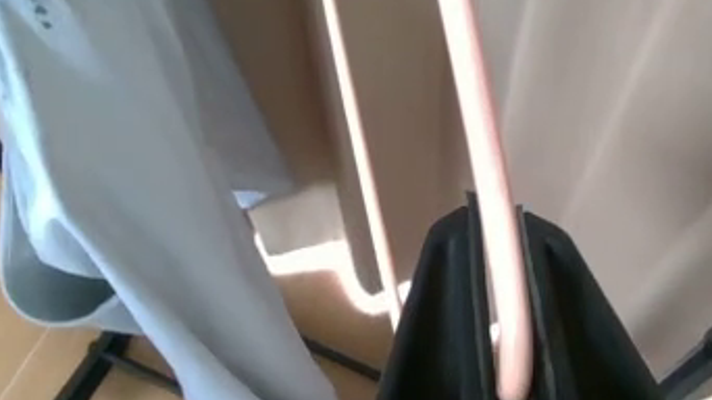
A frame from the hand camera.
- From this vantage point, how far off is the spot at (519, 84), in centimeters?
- Around 60.1 centimeters
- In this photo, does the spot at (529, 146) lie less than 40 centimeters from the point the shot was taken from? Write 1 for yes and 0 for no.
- 0
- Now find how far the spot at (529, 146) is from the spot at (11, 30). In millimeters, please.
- Around 522 millimeters
